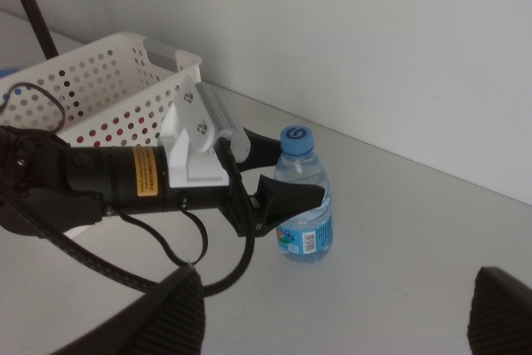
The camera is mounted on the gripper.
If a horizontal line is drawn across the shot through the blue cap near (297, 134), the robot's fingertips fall below it.
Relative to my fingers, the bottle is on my left.
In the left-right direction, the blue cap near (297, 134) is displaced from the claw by 2.5 cm left.
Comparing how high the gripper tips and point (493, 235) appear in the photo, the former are lower.
